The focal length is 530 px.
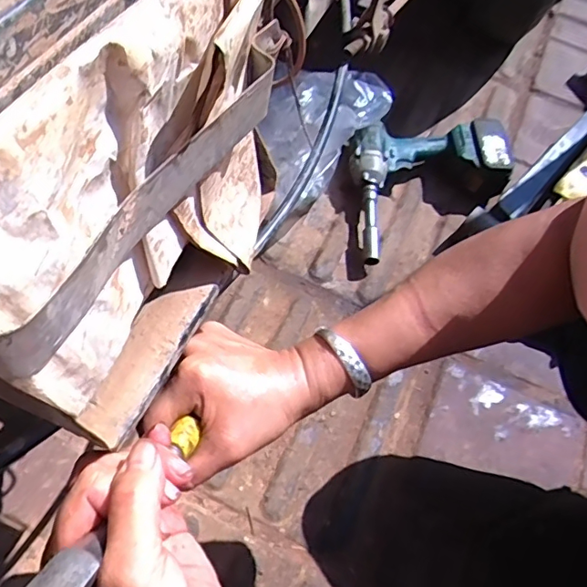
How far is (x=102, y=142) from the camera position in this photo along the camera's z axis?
19.1 centimetres

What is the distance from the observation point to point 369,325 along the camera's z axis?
33.5 centimetres

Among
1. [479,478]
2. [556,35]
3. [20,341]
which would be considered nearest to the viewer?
[20,341]

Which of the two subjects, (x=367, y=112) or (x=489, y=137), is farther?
(x=489, y=137)

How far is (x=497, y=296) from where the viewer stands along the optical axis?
320mm

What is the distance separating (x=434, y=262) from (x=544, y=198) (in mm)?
590

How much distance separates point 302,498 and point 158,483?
1.307 ft

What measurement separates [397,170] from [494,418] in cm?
39.5

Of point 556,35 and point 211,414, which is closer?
point 211,414

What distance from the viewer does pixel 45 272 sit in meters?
0.177

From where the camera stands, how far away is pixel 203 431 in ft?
0.993

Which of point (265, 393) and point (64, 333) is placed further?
point (265, 393)

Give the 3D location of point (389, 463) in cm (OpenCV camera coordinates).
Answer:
(11.5, 20.4, 63.0)

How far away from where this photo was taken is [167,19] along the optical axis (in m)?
0.193

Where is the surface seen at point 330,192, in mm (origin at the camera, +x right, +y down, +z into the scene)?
(58, -157, 819)

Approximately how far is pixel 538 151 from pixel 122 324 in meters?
0.917

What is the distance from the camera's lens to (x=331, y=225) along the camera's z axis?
79.6cm

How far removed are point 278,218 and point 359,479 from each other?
0.378m

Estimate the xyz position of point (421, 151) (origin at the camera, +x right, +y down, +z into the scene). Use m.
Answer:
(0.203, -0.225, 0.833)

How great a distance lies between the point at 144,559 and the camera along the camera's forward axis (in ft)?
0.706

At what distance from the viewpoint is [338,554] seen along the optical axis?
1.874ft

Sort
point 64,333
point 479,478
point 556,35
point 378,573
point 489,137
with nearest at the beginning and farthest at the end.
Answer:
point 64,333 → point 378,573 → point 479,478 → point 489,137 → point 556,35

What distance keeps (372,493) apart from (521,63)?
3.080ft
